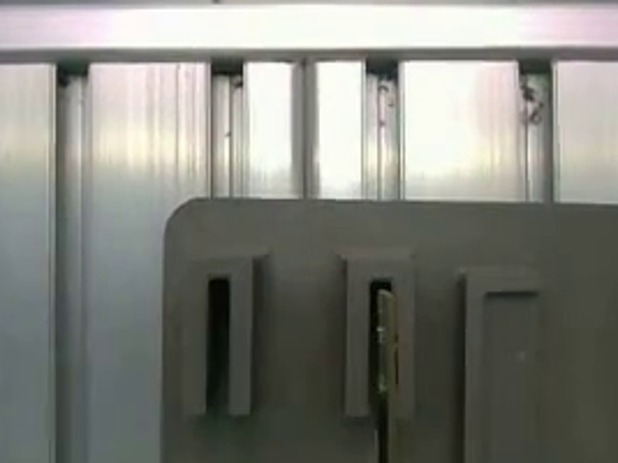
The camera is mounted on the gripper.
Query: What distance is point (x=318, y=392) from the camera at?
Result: 226 mm
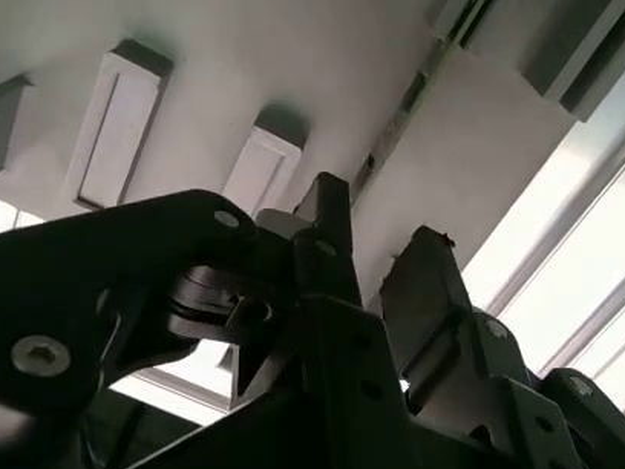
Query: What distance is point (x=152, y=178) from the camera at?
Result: 212 mm
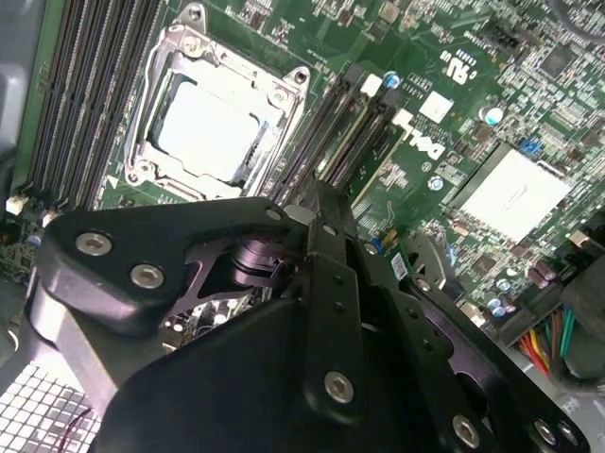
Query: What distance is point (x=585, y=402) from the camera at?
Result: 199 mm
